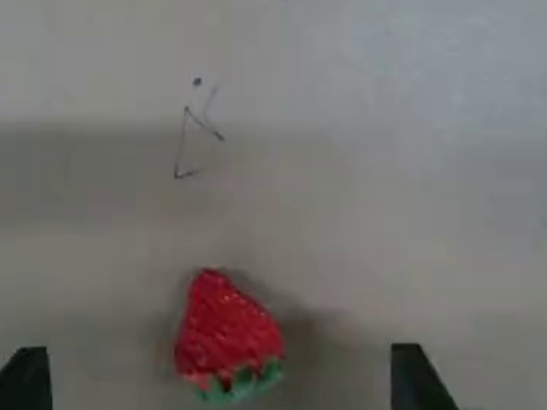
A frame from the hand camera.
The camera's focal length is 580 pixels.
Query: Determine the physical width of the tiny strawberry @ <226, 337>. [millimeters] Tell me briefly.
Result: Approximately 33 mm.
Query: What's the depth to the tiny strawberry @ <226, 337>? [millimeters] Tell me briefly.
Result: Approximately 162 mm.
